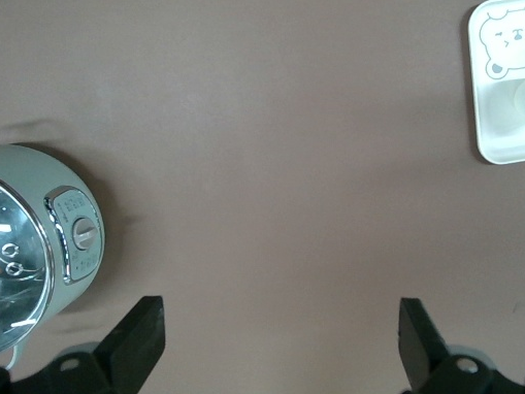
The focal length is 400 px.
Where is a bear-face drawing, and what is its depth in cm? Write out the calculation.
Pixel: (515, 39)
Edges: (514, 9), (523, 67)
Apparent span = sqrt((523 - 514)^2 + (67 - 9)^2) = 59 px
True span ≈ 7.8 cm
Distance = focal length * true span / apparent span = 400 * 7.8 / 59 = 52.9 cm
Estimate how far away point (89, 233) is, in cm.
50.0
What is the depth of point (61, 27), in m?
0.541
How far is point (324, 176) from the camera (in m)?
0.573
